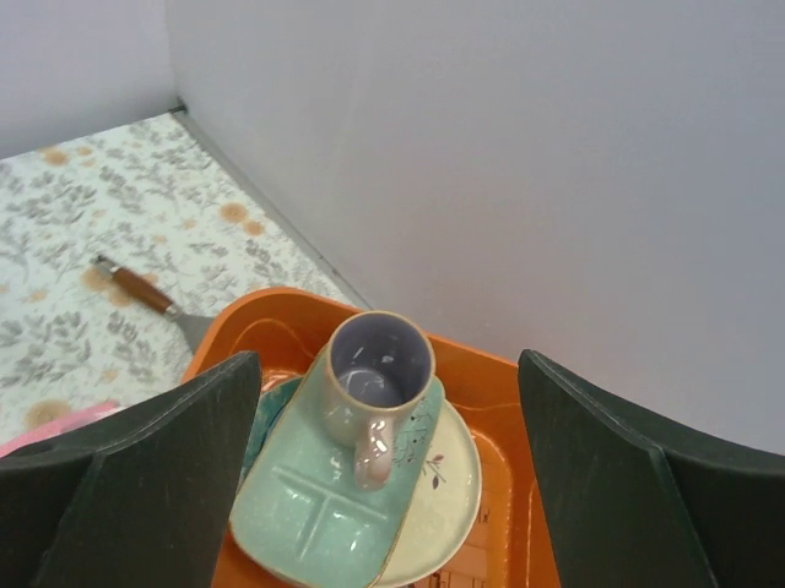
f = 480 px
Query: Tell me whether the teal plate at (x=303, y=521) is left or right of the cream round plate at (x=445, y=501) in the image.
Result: Left.
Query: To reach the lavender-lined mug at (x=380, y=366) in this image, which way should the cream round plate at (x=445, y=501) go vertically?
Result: Up.
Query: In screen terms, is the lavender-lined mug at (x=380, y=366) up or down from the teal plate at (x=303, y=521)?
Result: Up.
